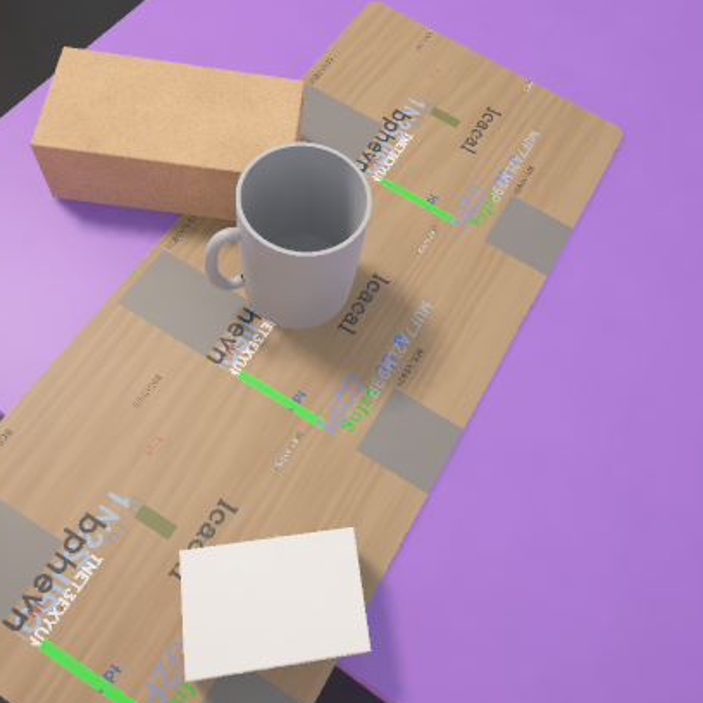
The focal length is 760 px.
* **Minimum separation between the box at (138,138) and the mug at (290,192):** 0.005 m
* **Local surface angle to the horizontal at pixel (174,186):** 90°
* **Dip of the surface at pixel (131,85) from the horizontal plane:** 0°
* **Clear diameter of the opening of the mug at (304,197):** 0.089 m
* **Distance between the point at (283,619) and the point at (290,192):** 0.311 m
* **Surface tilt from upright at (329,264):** 0°
